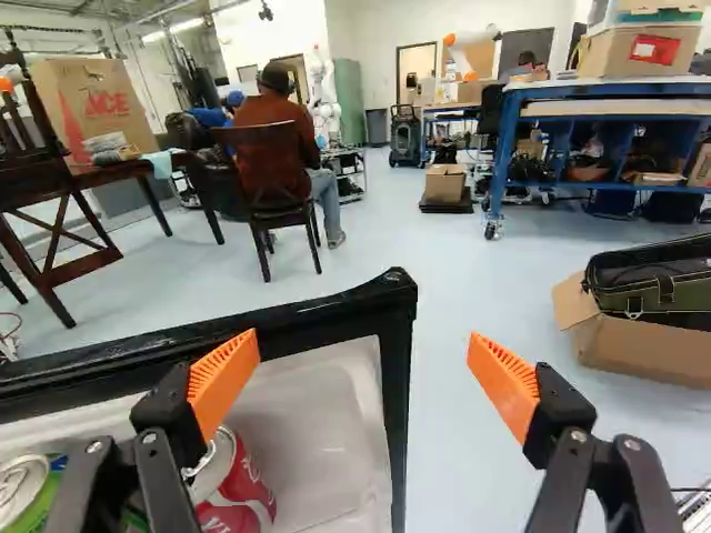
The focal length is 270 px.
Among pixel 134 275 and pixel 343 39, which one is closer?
pixel 134 275

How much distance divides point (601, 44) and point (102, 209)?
423.2cm

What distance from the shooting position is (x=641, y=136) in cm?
174.7

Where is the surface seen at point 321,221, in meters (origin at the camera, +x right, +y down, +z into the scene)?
(-0.404, -0.505, 2.351)

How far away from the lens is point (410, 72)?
17.536 feet

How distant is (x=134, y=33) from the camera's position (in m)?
4.29

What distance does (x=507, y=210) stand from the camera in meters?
2.55

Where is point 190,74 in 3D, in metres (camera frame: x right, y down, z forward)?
(-2.185, -2.520, 3.193)

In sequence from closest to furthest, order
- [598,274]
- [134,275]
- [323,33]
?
1. [598,274]
2. [134,275]
3. [323,33]

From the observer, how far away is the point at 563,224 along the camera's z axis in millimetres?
2174

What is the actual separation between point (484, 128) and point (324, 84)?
212.3cm

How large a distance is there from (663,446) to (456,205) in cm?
221.8

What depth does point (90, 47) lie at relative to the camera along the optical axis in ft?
12.79

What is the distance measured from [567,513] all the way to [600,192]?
9.905 ft

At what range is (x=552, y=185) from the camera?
185.8 centimetres

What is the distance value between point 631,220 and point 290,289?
2795 mm

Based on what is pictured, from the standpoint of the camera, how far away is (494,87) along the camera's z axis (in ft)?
10.55

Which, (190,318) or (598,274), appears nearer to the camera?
(598,274)

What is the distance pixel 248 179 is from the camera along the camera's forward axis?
1.47 metres

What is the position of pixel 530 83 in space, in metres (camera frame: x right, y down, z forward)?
(0.994, -1.187, 1.583)

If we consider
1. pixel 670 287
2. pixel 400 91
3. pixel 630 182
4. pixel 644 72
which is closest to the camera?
pixel 670 287

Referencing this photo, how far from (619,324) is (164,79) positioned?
266.65 inches

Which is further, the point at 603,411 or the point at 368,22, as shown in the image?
the point at 368,22
